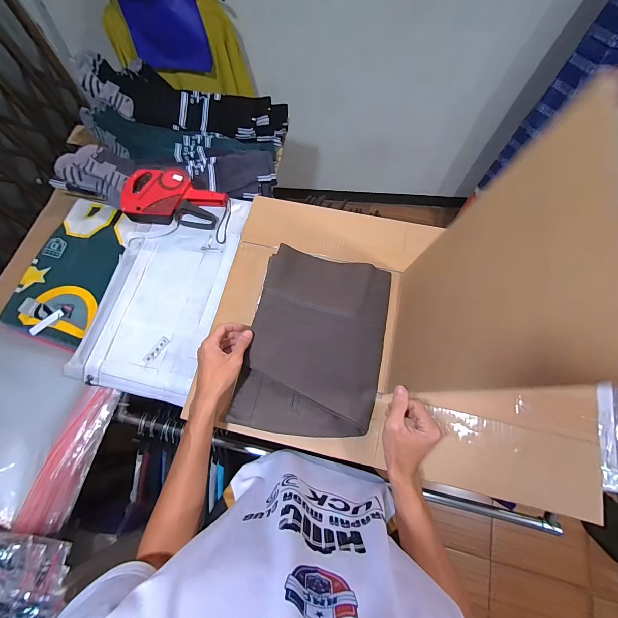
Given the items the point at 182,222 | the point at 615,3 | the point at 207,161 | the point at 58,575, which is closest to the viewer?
the point at 58,575

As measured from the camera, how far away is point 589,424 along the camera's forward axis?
56.0 cm

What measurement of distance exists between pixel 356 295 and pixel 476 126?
1.362m

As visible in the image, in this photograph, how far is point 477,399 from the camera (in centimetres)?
56.2

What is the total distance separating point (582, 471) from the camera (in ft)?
1.777

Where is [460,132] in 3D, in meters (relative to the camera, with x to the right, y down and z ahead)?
(0.717, -0.833, 1.452)

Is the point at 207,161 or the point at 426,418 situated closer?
the point at 426,418

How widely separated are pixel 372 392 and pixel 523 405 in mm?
285

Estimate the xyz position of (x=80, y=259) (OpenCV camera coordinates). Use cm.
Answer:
(-57.9, -12.4, 77.6)

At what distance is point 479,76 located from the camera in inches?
50.67

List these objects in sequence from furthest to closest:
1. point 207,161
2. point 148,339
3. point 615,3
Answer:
1. point 615,3
2. point 207,161
3. point 148,339

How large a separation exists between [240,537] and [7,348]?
768mm

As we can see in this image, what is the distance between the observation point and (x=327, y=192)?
5.892 ft

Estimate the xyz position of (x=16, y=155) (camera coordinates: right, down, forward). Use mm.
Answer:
(-1407, -737, 1476)

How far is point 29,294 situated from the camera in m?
0.739

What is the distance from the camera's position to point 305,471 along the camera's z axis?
0.502 m

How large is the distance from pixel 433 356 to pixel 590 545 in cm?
159.8

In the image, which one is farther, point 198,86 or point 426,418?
point 198,86

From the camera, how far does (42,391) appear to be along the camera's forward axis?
688 millimetres

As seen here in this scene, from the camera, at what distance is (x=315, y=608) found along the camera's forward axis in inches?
9.09

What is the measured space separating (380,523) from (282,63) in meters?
1.656

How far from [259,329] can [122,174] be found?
0.585 meters

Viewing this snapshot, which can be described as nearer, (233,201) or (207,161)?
(233,201)
